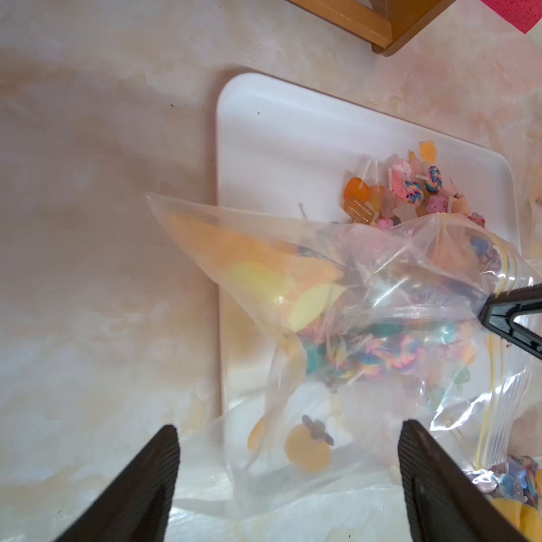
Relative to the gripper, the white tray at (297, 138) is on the right.
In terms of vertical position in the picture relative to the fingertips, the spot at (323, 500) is further down.
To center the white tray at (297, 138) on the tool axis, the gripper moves 1.0 centimeters right and 6.4 centimeters up.
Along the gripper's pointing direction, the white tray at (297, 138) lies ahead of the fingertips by 19.3 centimeters.
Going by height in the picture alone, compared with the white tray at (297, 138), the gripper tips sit lower.
